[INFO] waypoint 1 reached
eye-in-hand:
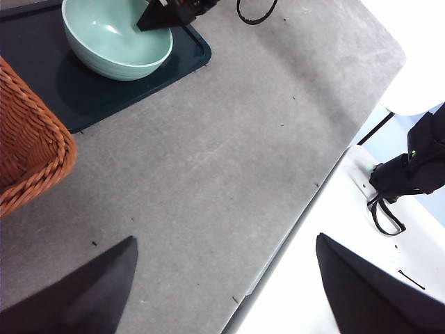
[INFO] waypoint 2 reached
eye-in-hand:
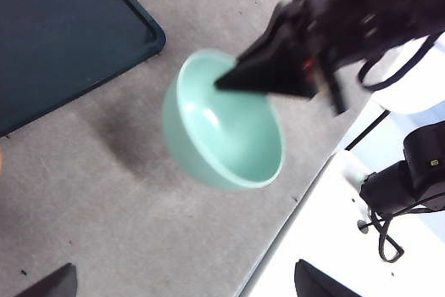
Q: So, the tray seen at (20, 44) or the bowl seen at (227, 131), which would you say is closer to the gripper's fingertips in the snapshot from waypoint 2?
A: the bowl
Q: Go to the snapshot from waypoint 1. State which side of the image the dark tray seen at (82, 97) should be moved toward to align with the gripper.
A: right
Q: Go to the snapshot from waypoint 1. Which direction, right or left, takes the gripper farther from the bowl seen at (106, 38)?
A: right
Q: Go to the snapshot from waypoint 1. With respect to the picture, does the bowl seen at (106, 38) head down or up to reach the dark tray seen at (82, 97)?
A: down
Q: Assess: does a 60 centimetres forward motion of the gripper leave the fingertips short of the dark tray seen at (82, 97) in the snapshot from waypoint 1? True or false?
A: false
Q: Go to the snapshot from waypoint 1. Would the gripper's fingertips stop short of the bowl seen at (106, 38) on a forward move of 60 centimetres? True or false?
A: false
